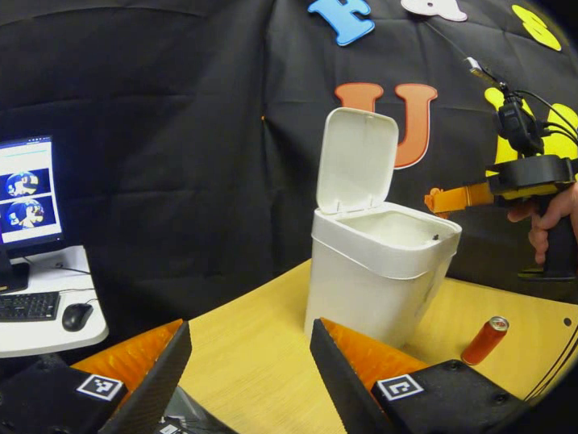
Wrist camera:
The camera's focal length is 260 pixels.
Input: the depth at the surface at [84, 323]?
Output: 33 centimeters
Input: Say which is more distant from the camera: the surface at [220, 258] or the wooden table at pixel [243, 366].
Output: The surface at [220, 258]
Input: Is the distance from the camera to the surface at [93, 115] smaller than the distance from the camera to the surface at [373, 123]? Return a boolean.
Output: False
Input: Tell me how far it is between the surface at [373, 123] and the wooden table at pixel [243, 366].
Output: 52 centimeters
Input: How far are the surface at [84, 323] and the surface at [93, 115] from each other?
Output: 64 centimeters
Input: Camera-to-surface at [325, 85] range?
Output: 75 centimeters
